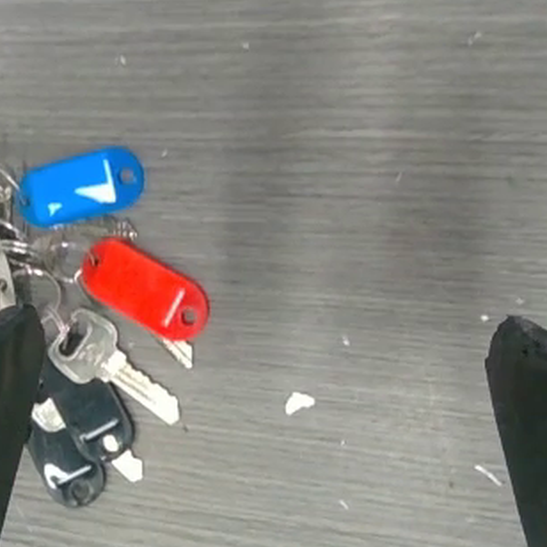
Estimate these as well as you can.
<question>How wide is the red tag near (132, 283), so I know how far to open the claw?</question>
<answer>I'd say 2.1 centimetres.</answer>
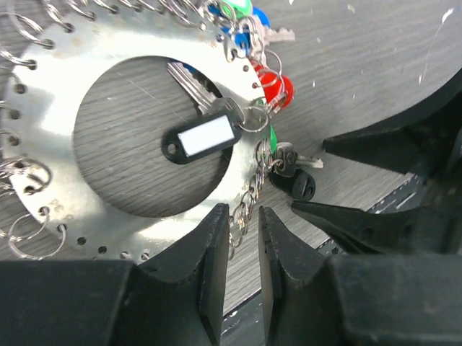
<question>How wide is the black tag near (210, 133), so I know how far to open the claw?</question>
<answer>I'd say 2.2 centimetres.</answer>
